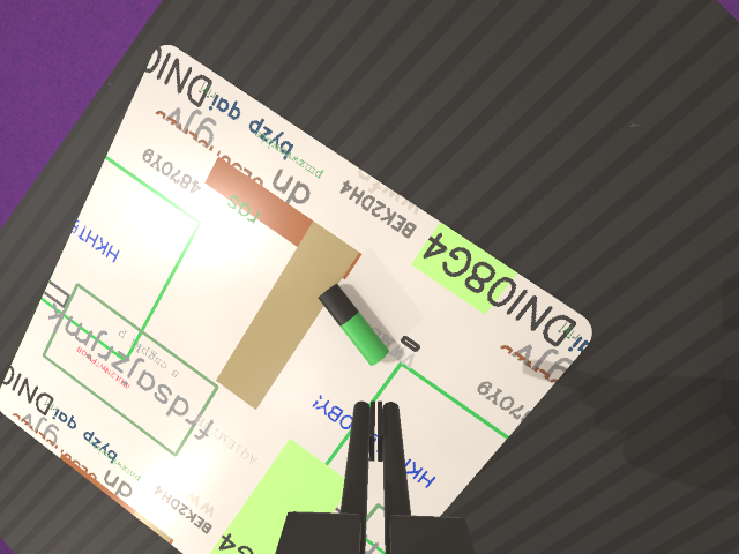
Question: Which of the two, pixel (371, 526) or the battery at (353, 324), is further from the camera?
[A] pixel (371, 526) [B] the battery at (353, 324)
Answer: A

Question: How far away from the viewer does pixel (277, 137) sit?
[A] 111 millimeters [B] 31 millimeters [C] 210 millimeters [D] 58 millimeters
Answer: C

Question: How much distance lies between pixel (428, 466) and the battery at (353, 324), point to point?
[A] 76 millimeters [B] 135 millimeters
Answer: B

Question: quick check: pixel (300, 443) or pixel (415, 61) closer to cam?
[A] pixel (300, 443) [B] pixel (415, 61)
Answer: B

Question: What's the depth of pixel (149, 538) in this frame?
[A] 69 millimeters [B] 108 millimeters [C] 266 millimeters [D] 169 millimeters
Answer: C

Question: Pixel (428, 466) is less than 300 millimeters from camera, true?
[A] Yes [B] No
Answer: A

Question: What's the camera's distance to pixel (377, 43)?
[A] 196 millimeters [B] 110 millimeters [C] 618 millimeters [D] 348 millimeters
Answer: A

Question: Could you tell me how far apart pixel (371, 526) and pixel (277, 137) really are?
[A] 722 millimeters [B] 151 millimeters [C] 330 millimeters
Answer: C

